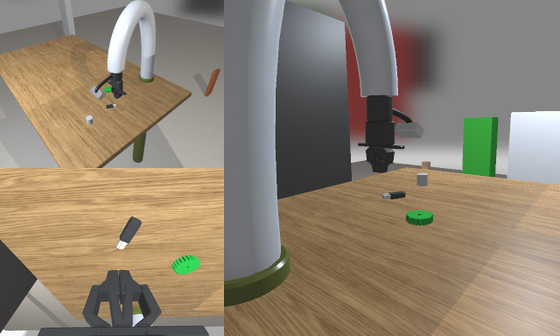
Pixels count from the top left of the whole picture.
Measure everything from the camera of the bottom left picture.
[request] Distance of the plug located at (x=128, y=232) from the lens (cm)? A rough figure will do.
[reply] 13 cm
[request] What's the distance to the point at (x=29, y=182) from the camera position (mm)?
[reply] 107 mm
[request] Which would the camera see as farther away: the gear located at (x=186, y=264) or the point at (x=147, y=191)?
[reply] the gear located at (x=186, y=264)
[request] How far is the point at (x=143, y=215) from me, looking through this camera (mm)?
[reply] 130 mm
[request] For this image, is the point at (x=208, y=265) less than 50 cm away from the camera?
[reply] yep
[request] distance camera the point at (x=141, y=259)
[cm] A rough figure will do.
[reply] 18 cm
